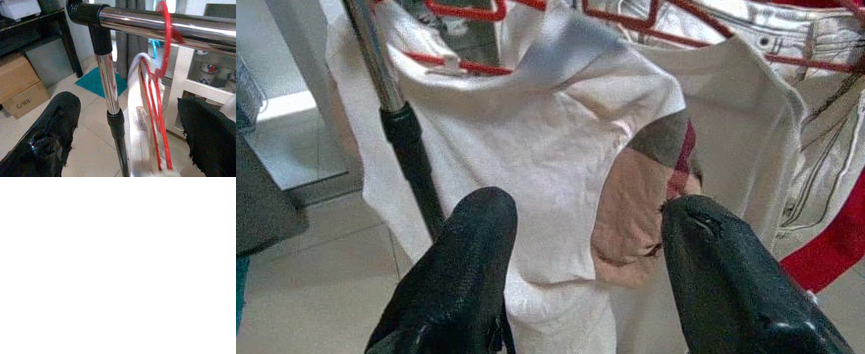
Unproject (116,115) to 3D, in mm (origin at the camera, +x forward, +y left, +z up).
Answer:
(264, 2, -51)

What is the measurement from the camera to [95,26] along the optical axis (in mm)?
157

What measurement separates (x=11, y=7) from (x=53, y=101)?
126.4 centimetres

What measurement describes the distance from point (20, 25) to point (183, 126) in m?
1.320

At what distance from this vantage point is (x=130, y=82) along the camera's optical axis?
0.257 m

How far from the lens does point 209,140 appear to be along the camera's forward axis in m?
0.073

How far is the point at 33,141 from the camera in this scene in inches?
2.37

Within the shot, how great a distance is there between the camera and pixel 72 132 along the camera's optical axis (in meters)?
0.084

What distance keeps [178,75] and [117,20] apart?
2.166 ft

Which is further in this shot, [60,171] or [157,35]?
[157,35]

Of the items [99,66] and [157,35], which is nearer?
[157,35]

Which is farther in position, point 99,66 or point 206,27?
point 99,66

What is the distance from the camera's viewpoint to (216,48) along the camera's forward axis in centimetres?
10.8

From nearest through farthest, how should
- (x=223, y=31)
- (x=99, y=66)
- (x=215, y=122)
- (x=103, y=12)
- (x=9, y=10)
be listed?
(x=215, y=122) → (x=223, y=31) → (x=103, y=12) → (x=99, y=66) → (x=9, y=10)

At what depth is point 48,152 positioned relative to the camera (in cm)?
6.2

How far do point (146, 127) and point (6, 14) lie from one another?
1.368 m

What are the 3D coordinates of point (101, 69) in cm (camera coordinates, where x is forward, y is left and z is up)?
(20.5, 2.2, 2.3)

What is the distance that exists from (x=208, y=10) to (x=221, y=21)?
0.492m

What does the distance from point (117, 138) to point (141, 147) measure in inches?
3.71

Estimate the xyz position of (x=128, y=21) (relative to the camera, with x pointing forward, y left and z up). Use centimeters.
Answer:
(13.6, -1.0, 5.9)

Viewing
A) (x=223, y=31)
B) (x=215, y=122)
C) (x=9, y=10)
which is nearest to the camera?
(x=215, y=122)

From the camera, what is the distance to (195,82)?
0.703m

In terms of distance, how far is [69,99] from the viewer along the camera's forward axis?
0.088 m
